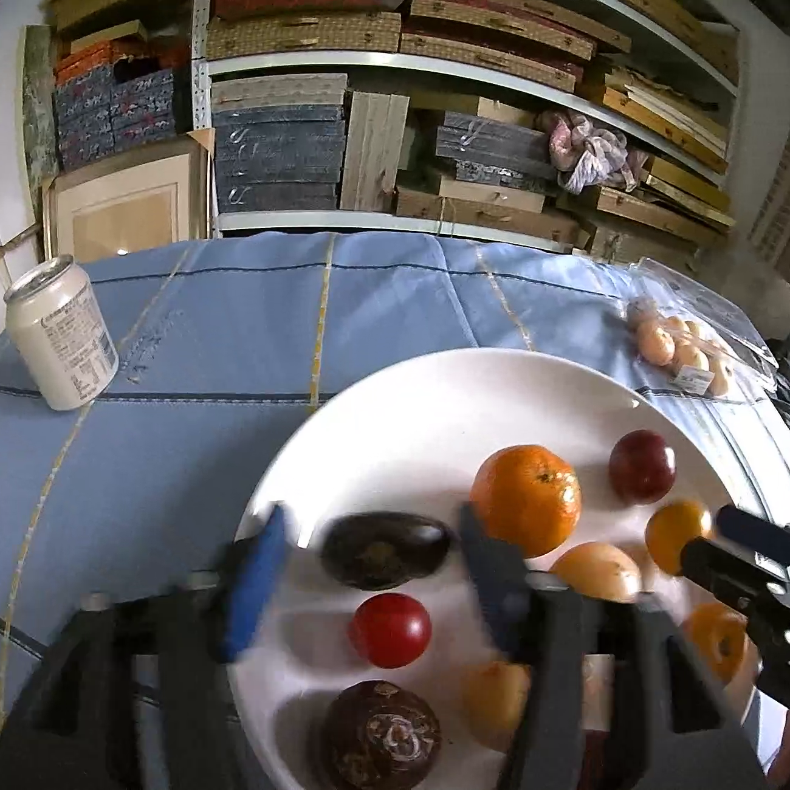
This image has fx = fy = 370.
If a loop walks image rows from top to bottom, which of the orange seen at (x=525, y=494) or the pale can seen at (x=66, y=308) does it hit first?
The pale can

To find the orange seen at (x=525, y=494) in the image after spotting the small red tomato seen at (x=390, y=629), should I look left or right?
Right

If the camera image is displayed rotated a half-turn, which side, right or left, would the small red tomato seen at (x=390, y=629) be on relative to the pale can seen at (x=66, y=308)?
Left

If this photo were converted to a disparity image with closer points shown lighter, which would be darker, the pale can seen at (x=66, y=308) or the small red tomato seen at (x=390, y=629)?
The pale can

If the arm picks up the pale can seen at (x=66, y=308) and sets it down on the dark brown wrinkled fruit seen at (x=383, y=550), is its sideways motion in the image leftward?
No

If a cloth were dragged sideways across the view toward the left, which would be the final one it met, the dark brown wrinkled fruit seen at (x=383, y=550) or the orange seen at (x=525, y=494)?
The dark brown wrinkled fruit

